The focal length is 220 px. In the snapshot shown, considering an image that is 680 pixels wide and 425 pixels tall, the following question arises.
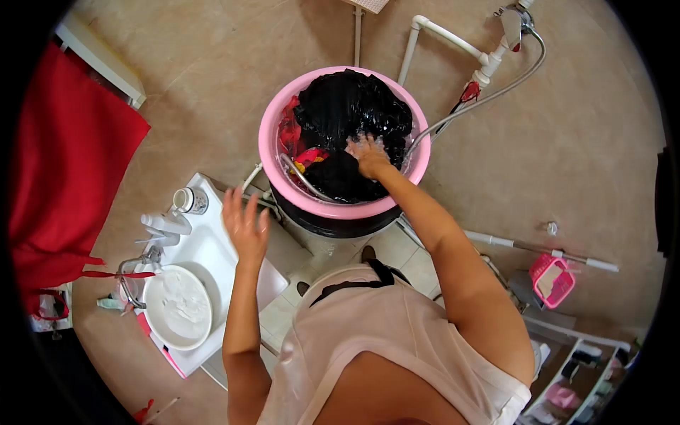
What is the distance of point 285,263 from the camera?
125.3 centimetres

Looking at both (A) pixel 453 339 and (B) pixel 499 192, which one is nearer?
(A) pixel 453 339

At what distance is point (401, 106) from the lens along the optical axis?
0.56 meters

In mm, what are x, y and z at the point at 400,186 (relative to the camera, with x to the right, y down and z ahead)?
(126, -32, 449)

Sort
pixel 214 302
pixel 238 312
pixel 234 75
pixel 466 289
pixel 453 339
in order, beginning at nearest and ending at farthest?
pixel 453 339 < pixel 466 289 < pixel 238 312 < pixel 234 75 < pixel 214 302

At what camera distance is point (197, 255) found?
0.78 m

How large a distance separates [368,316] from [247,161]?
80.0 centimetres

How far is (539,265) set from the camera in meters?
0.69

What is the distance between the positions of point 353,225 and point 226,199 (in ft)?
1.26

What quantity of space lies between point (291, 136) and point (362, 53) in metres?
0.57

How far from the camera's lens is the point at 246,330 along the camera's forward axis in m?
0.36

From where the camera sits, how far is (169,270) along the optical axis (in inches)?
26.01

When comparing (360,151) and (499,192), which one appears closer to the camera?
(360,151)

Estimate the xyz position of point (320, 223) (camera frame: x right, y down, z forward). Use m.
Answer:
(-0.060, 0.068, 0.647)

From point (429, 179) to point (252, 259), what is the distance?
1.16 meters

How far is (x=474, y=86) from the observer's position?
1.506 feet

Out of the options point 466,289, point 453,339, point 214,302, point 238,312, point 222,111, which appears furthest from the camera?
point 214,302

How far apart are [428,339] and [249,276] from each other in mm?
346

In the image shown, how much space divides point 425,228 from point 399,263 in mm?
1141

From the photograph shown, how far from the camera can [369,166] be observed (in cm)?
51.9

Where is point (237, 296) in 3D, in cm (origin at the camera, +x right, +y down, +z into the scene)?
(-21.4, 19.8, 38.2)

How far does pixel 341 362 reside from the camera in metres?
0.23

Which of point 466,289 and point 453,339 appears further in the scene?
point 466,289
